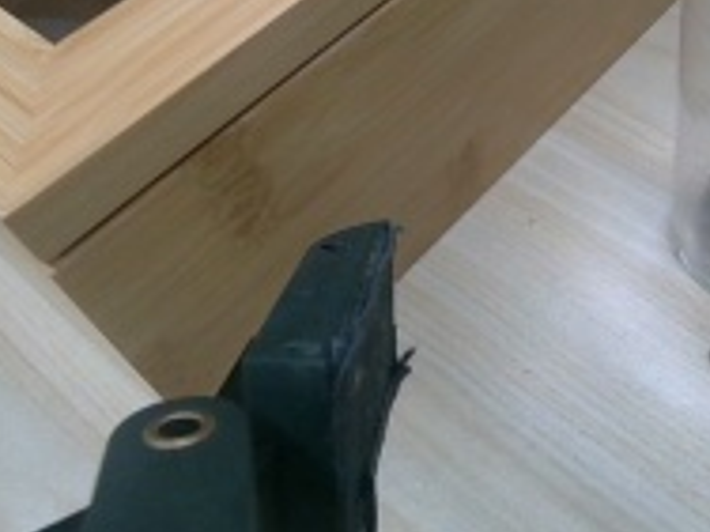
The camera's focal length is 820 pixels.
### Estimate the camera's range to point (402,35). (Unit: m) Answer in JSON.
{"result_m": 0.151}

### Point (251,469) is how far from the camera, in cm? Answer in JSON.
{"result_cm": 6.5}

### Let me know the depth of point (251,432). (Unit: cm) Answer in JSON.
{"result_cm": 7.1}

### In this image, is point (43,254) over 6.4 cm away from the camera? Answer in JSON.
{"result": true}

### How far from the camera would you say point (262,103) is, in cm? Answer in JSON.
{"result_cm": 13.5}

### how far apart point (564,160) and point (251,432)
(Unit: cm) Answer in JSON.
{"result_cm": 16.0}

